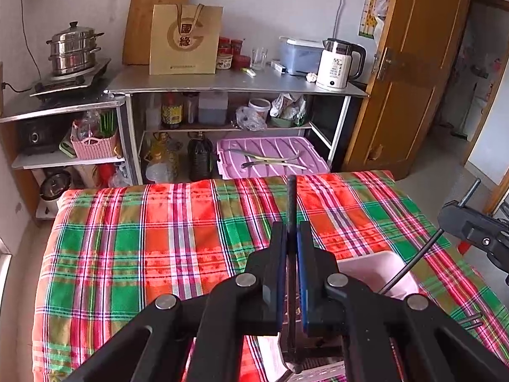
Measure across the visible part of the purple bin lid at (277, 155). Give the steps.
Real size ≈ 53.2 cm
Edge pixels: (219, 158), (317, 153)
Apparent size = √((317 - 219)² + (158 - 153)²) = 98 px
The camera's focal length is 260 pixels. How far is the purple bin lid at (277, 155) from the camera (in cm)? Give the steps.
Depth = focal length × real size / apparent size = 260 × 53.2 / 98 = 141.1 cm
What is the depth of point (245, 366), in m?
0.234
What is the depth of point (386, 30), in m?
1.101
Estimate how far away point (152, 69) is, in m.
0.965
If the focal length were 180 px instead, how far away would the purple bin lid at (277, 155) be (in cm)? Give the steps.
Depth = focal length × real size / apparent size = 180 × 53.2 / 98 = 97.7 cm
